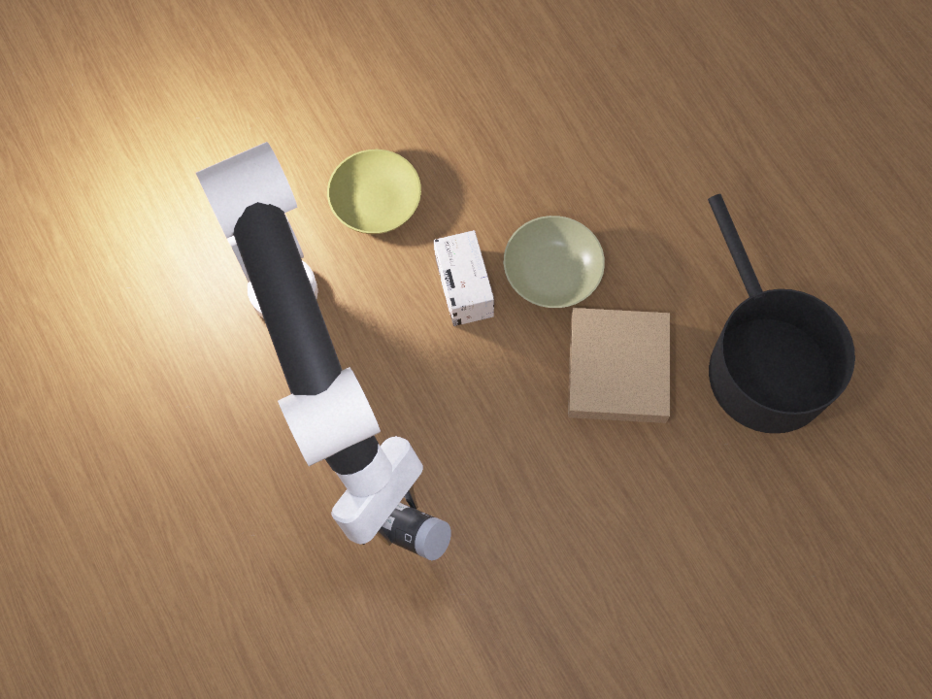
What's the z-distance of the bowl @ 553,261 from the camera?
Close to 1.90 metres.
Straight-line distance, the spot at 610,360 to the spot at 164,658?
They're about 0.81 metres apart.
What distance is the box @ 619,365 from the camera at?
1.80 metres, roughly.
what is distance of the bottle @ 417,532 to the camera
Close to 1.43 metres.
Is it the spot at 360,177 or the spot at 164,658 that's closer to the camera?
the spot at 164,658
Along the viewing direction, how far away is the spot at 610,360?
That's 1.80 metres.
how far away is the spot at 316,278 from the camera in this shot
About 1.90 metres.
